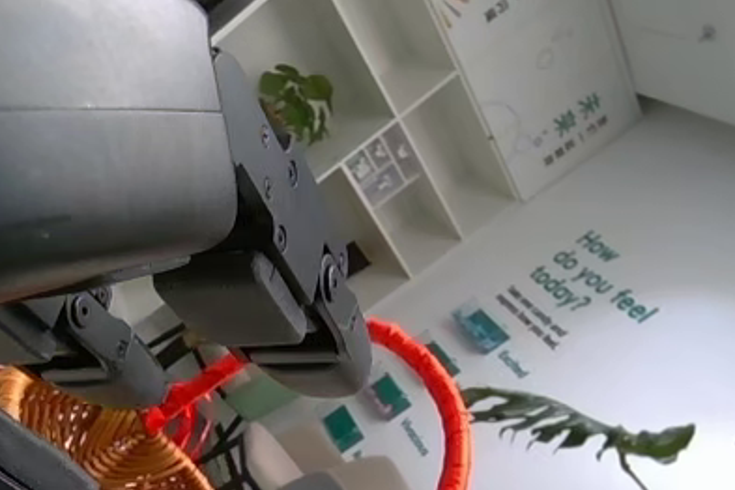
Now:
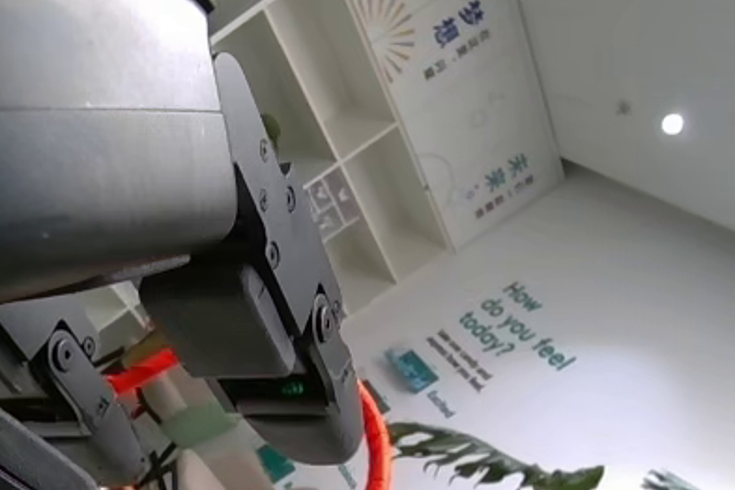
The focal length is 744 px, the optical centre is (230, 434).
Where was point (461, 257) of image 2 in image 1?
[529, 208]
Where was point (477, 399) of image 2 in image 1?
[552, 357]
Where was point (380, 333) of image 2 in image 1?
[446, 294]
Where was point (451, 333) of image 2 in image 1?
[522, 289]
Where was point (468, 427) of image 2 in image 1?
[544, 388]
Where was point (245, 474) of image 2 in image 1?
[313, 444]
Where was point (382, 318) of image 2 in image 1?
[448, 278]
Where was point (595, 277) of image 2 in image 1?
[678, 221]
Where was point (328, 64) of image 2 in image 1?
[382, 14]
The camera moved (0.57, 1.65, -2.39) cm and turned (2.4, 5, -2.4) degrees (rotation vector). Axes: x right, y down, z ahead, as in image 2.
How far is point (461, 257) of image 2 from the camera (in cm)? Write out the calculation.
Same point in image 1: (529, 208)
Lens distortion: small
Corrected for the turn = (529, 208) rotated by (-2.4, -5, 2.4) degrees = (461, 259)
Shift in y = 259 - 257 = 2 px, too small to triangulate
Depth ≈ 403.0 cm
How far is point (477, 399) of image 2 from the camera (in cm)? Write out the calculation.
Same point in image 1: (552, 357)
Lens distortion: small
Corrected for the turn = (552, 357) rotated by (-2.4, -5, 2.4) degrees = (479, 402)
Shift in y = 402 - 399 = 3 px, too small to triangulate
Depth ≈ 337.7 cm
